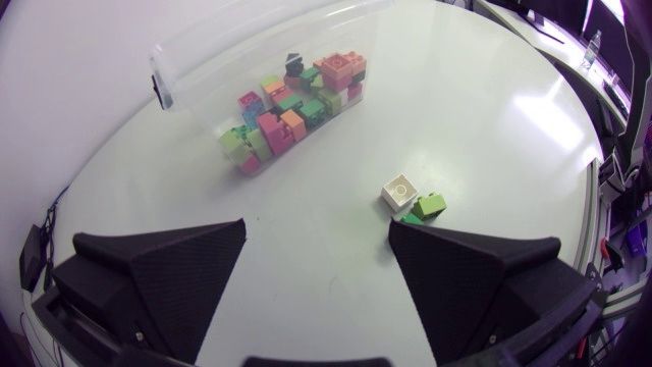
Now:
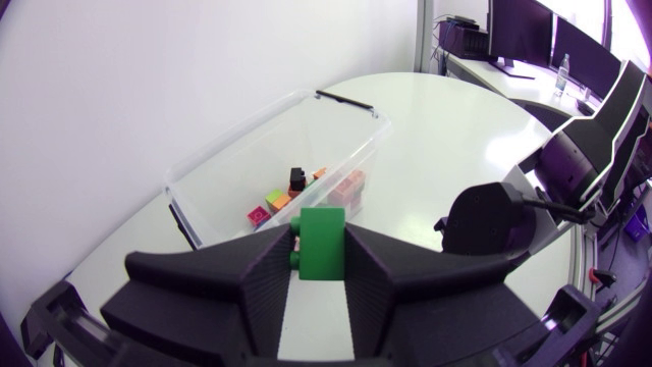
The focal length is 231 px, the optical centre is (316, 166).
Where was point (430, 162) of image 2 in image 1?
[443, 74]
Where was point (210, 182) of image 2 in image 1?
[199, 60]
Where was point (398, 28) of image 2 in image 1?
out of view
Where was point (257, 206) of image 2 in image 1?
[249, 91]
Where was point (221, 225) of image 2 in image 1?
[209, 109]
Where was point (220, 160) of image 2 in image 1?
[212, 37]
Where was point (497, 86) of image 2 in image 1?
[525, 35]
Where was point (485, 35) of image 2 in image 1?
out of view
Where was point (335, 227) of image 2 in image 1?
moved
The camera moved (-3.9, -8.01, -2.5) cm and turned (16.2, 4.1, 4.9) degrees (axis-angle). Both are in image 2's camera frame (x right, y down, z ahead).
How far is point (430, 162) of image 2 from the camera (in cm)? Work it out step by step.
Same point in image 1: (443, 74)
Lens distortion: too large to triangulate
Estimated depth ≈ 47.9 cm
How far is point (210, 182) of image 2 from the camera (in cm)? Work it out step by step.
Same point in image 1: (199, 60)
Lens distortion: too large to triangulate
Estimated depth ≈ 31.7 cm
